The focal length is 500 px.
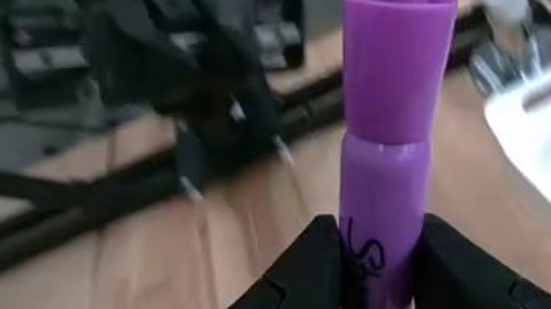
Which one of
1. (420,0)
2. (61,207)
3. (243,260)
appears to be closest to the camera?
(420,0)

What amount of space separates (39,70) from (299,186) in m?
0.279

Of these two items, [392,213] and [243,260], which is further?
[243,260]

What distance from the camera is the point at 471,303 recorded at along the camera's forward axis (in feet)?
0.215

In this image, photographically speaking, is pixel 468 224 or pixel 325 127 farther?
pixel 325 127

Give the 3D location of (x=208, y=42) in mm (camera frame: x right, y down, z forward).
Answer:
(-40, -69, 311)

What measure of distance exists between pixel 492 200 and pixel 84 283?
410 millimetres

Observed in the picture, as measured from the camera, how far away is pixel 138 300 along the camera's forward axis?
48.7 cm

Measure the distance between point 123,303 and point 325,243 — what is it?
448 millimetres

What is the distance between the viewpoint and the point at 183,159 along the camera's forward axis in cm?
56.4

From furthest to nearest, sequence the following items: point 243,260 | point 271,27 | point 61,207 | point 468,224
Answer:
point 61,207, point 243,260, point 468,224, point 271,27

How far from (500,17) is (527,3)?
2.6 cm

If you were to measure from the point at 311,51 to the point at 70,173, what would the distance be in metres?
0.363

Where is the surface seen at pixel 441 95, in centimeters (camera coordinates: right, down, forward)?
(18.0, -6.4, 52.3)

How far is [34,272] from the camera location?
1.901 feet

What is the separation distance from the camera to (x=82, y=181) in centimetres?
57.3

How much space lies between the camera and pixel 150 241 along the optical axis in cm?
54.0

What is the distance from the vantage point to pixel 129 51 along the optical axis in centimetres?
27.9

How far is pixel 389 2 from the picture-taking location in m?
0.074

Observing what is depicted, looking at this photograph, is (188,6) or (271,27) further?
(271,27)

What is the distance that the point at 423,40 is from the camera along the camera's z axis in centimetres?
7.4

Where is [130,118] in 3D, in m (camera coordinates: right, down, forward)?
(-0.206, -0.053, 0.746)

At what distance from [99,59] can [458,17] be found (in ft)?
1.449
